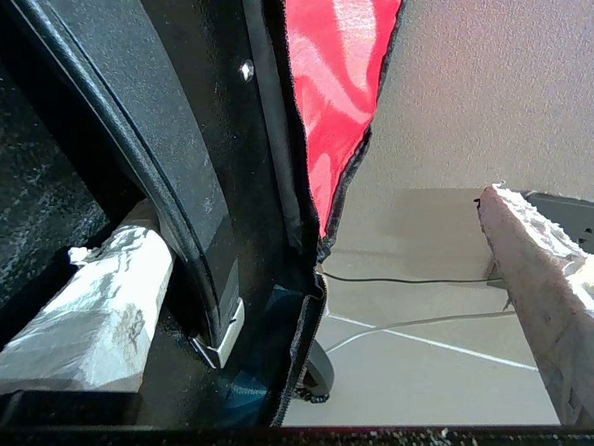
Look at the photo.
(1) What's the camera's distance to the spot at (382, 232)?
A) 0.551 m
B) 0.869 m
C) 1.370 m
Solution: A) 0.551 m
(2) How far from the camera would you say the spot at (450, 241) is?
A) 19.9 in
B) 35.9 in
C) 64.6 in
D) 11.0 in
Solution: A) 19.9 in
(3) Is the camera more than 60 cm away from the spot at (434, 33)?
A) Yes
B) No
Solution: B) No
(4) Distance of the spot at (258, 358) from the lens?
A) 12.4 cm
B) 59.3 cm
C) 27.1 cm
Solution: C) 27.1 cm
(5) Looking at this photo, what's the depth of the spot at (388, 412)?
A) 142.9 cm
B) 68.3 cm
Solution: B) 68.3 cm
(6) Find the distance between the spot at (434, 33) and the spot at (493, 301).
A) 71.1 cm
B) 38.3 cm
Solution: B) 38.3 cm
